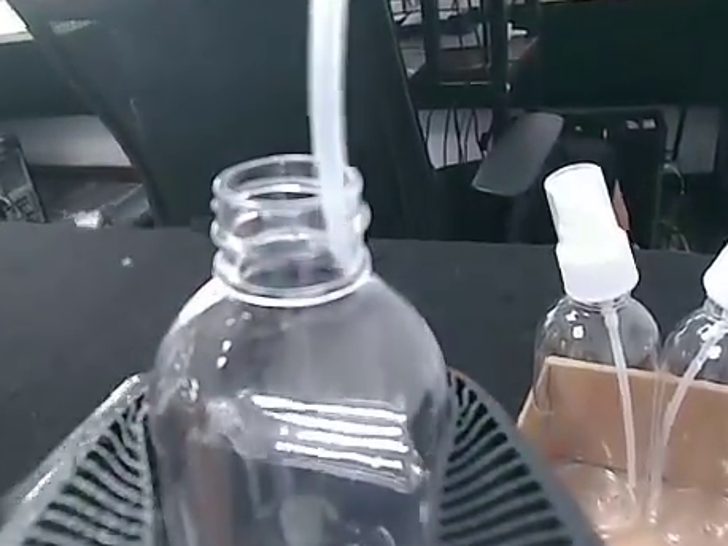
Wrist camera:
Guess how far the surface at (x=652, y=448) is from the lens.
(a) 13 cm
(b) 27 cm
b
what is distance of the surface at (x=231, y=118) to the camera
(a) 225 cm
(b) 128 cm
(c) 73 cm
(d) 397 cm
c
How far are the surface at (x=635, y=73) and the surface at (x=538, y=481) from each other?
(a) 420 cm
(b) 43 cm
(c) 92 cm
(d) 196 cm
d
